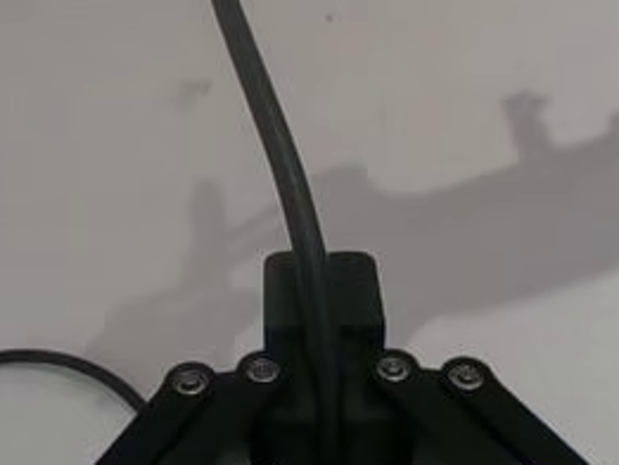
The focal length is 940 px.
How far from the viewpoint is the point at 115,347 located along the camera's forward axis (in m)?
0.351

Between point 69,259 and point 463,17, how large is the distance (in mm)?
193

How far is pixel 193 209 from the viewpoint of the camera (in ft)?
1.254

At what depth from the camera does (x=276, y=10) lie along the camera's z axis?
444mm

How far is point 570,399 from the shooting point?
267 mm

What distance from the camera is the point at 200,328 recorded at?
0.339 m

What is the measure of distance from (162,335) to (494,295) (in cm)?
12.3

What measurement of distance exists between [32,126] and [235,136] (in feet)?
0.396

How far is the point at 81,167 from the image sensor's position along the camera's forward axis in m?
0.426

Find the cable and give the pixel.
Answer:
(266, 107)

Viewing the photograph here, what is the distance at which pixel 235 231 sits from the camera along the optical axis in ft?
1.193

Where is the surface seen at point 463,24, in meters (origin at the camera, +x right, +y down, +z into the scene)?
(0.064, -0.086, 0.385)

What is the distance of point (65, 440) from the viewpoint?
0.338 meters

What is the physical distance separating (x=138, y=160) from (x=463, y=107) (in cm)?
14.8

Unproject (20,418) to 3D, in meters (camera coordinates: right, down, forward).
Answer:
(-0.109, 0.070, 0.351)
